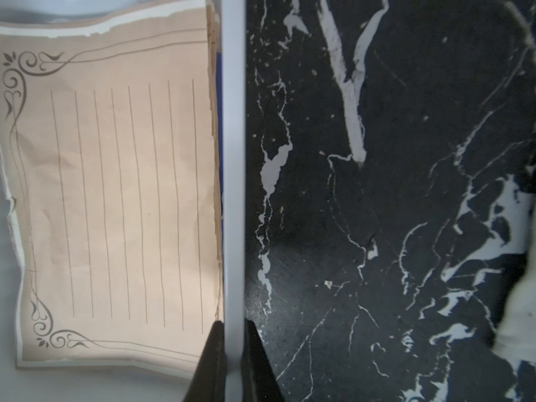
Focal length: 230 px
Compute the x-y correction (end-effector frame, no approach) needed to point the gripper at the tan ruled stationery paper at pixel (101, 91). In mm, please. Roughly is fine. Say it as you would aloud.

left: seventy-one millimetres and up: eighty-four millimetres

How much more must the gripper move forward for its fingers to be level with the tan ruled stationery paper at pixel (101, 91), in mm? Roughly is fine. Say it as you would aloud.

sixty-six millimetres

